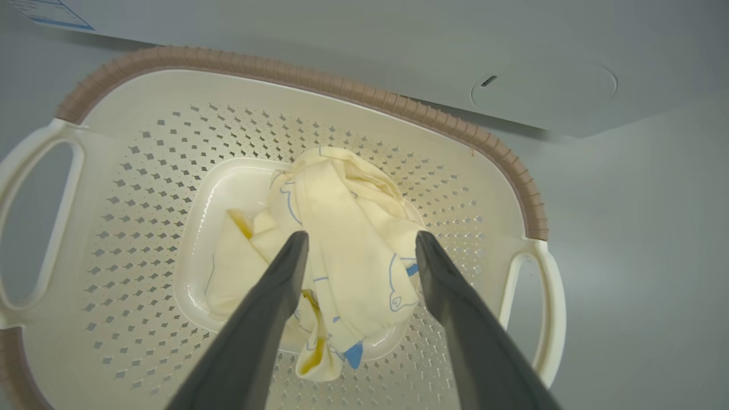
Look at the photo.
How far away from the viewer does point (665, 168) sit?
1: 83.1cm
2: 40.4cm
2: 40.4cm
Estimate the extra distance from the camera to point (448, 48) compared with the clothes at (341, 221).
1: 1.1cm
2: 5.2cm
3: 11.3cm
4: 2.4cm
2: 5.2cm
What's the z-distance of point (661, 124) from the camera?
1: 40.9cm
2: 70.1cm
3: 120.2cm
1: 40.9cm
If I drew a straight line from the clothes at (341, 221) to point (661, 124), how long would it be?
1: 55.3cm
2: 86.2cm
1: 55.3cm
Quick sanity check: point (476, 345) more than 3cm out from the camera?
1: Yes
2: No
1: Yes
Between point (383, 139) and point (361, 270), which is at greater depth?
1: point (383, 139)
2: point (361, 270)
1: point (383, 139)
